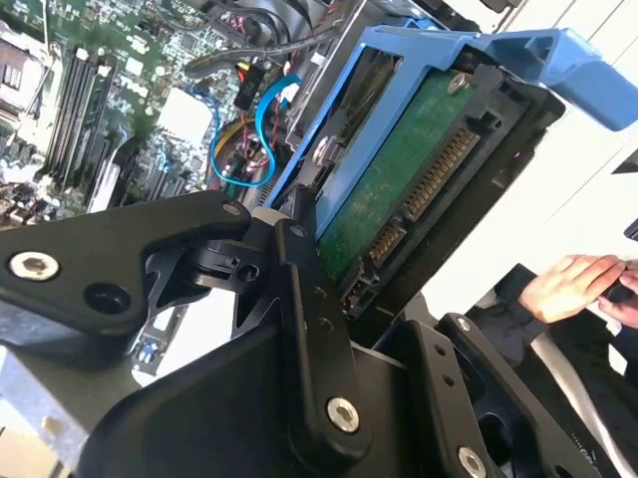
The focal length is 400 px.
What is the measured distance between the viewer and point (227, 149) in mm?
356

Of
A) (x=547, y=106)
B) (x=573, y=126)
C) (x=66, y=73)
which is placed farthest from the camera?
(x=573, y=126)

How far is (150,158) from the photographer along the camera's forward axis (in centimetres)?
41.8

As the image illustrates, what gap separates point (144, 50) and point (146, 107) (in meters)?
0.053

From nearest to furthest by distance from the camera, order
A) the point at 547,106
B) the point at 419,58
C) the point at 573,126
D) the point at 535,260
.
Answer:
the point at 547,106
the point at 419,58
the point at 573,126
the point at 535,260

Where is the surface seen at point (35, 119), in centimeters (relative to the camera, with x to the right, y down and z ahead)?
(-28.5, -11.9, 39.3)

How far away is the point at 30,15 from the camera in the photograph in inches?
13.72

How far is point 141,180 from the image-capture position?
0.430 m

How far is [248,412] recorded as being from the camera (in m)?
0.065

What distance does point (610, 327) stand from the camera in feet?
2.429

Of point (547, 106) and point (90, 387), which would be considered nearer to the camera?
point (90, 387)

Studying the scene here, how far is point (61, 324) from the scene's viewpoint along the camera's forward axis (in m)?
0.060

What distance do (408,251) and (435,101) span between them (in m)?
0.042

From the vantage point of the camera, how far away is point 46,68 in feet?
1.205

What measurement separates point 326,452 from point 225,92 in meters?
0.378

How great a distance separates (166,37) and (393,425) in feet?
1.271

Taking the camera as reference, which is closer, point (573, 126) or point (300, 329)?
point (300, 329)

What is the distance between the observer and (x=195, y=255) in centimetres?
10.5

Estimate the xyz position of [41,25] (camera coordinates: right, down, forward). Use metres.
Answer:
(-0.250, -0.192, 0.353)

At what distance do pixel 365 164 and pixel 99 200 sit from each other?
330mm

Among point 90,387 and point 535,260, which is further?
point 535,260

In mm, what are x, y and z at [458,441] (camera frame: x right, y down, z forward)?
(27, 39, 74)

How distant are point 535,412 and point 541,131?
66 mm
